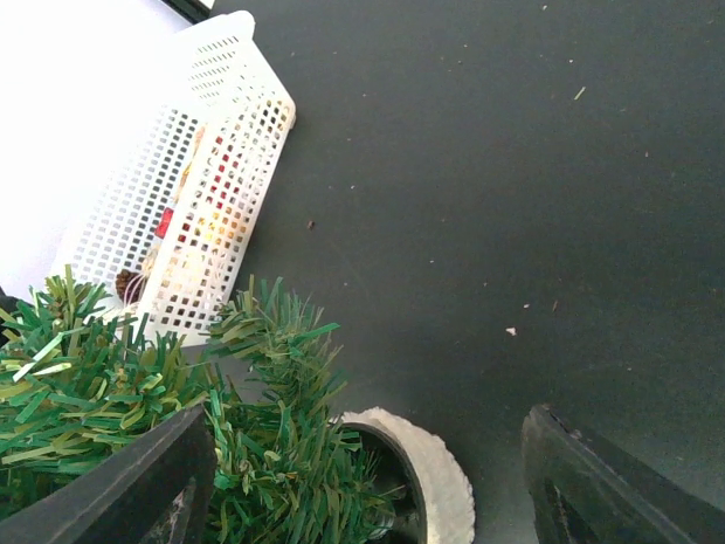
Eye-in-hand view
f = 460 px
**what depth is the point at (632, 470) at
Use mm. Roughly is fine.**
About 64 mm from the camera.

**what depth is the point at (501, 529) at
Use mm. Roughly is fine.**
About 256 mm from the camera.

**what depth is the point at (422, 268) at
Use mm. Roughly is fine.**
About 341 mm from the camera.

